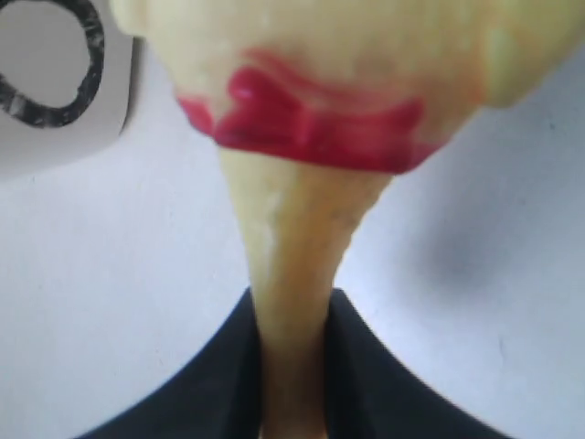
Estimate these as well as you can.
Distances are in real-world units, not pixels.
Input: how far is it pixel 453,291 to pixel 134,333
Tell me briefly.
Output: ~21.9 cm
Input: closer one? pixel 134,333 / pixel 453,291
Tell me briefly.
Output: Pixel 453,291 is nearer the lens.
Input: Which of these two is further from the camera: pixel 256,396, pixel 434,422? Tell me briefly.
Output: That's pixel 256,396.
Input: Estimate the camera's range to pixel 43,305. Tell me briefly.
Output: I'd say 36.2 cm.
